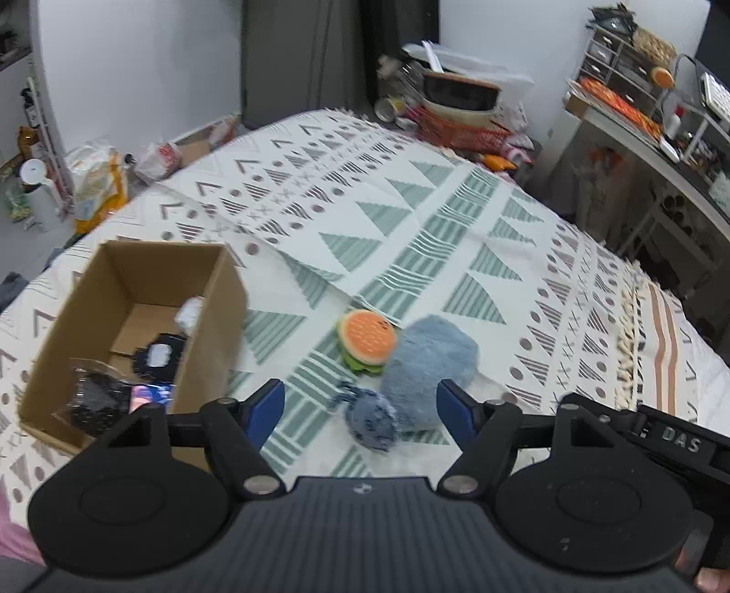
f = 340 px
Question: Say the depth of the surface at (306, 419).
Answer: About 273 millimeters from the camera.

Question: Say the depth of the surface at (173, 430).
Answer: About 83 millimeters from the camera.

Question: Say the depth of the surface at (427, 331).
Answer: About 252 millimeters from the camera.

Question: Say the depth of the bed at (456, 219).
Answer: About 457 millimeters from the camera.

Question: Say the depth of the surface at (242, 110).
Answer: About 1417 millimeters from the camera.

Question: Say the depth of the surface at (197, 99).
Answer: About 1168 millimeters from the camera.

